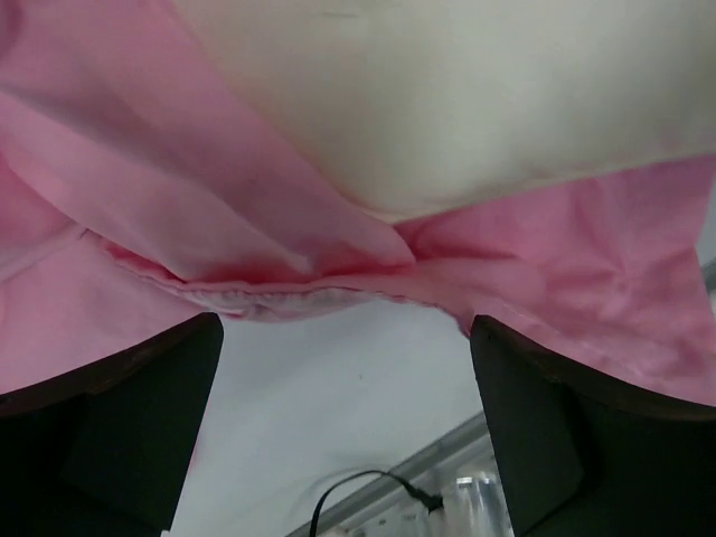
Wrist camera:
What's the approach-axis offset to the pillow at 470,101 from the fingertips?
About 8.6 cm.
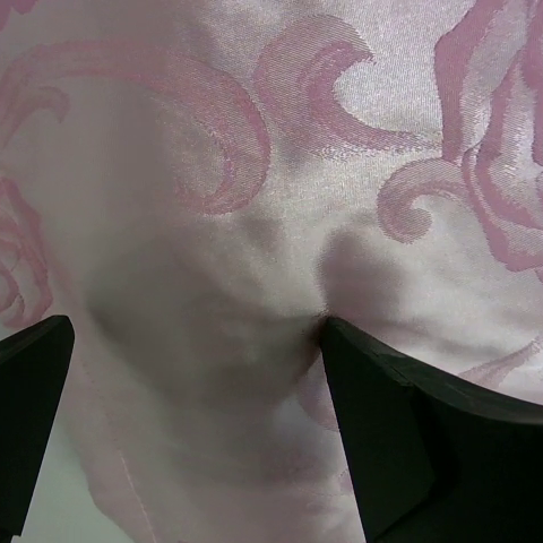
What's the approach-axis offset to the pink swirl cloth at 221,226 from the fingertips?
About 1.9 cm.
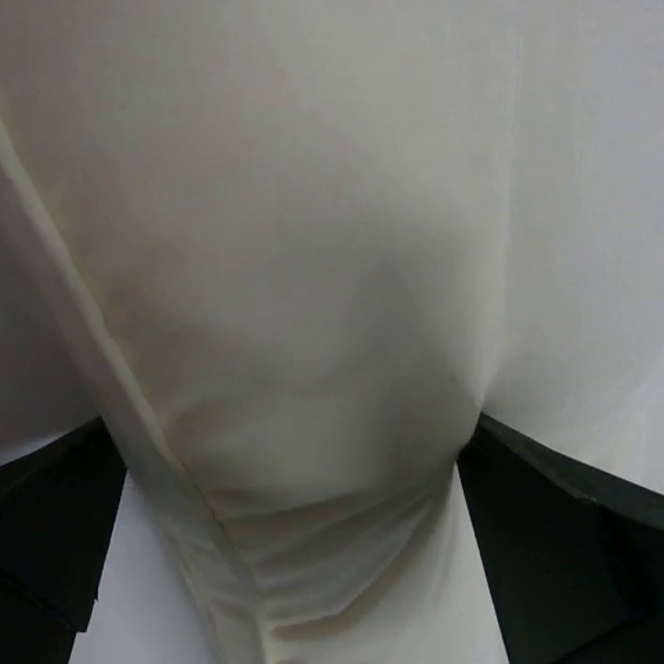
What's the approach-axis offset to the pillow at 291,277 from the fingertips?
About 0.7 cm.
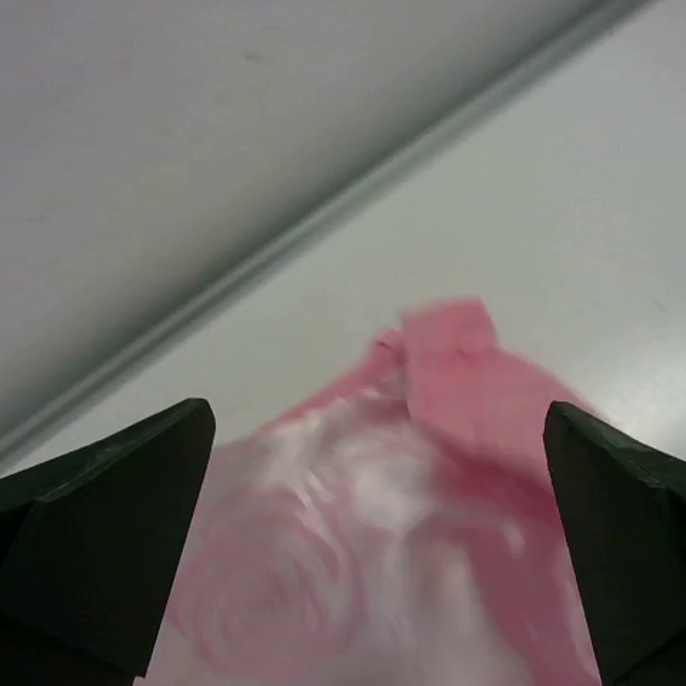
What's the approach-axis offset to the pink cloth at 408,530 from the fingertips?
About 6.2 cm.
